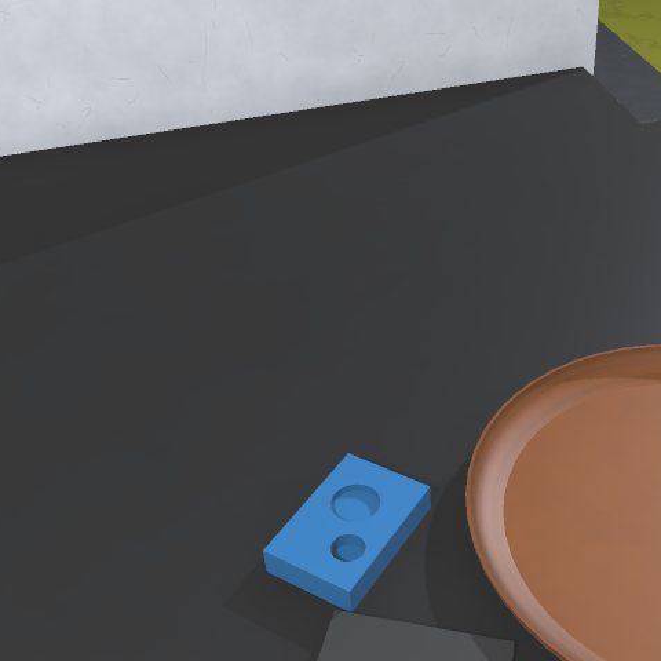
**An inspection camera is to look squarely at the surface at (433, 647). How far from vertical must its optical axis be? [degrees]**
0

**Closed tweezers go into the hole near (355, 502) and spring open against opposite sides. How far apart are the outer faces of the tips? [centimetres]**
2.7

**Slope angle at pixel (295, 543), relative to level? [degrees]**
0

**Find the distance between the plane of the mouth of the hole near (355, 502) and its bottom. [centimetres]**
0.5

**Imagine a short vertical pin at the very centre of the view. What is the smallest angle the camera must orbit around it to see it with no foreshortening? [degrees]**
38

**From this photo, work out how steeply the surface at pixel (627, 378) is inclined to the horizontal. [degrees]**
22

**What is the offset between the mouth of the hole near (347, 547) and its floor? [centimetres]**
0.8

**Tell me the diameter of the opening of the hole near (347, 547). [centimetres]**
1.8

